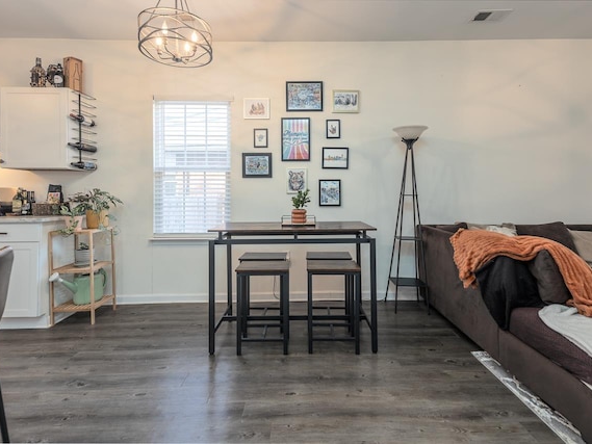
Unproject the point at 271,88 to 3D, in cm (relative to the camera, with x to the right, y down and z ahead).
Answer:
(-26, -141, 341)

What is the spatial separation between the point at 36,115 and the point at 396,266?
12.6 feet

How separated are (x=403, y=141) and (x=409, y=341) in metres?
2.02

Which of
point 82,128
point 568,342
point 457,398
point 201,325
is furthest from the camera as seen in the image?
point 82,128

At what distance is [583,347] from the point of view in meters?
1.36

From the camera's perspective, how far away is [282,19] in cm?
298

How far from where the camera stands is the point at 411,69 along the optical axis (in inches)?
134

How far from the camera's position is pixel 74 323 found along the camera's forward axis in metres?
2.89

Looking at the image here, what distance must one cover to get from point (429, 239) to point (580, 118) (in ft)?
7.33

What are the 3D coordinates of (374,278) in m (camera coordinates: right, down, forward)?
(0.55, 0.40, 2.24)

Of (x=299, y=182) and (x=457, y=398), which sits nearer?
(x=457, y=398)

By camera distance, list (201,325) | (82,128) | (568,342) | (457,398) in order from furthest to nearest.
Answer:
(82,128) → (201,325) → (457,398) → (568,342)

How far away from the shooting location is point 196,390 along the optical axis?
1.83 meters

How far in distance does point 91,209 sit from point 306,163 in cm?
215

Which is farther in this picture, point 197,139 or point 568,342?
point 197,139

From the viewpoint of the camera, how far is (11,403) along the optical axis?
1.72 meters

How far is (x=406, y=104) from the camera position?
342 cm

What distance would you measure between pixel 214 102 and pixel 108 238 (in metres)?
1.83

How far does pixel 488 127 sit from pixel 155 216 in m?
3.70

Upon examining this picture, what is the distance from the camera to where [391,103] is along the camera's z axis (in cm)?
342

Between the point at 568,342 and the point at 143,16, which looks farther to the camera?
the point at 143,16

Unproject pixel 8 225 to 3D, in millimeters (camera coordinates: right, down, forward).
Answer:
(-2357, 26, 2681)

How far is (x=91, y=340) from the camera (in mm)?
2528
